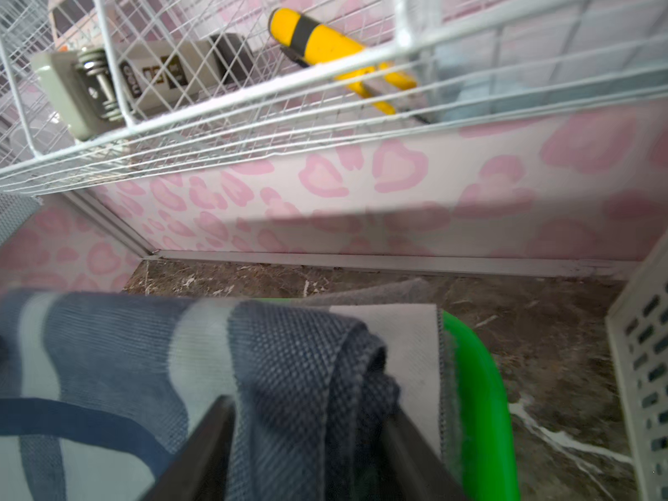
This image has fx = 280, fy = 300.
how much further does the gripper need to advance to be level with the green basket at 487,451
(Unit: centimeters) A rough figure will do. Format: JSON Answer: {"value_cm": 4}
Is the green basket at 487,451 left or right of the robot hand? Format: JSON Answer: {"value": "right"}
